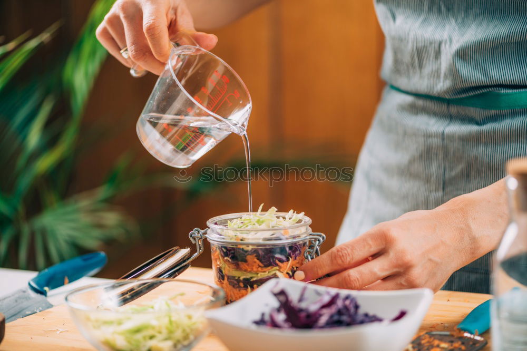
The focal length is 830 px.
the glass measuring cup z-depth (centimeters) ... 78.7
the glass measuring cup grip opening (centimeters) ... 10.1
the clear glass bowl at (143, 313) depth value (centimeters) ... 63.5
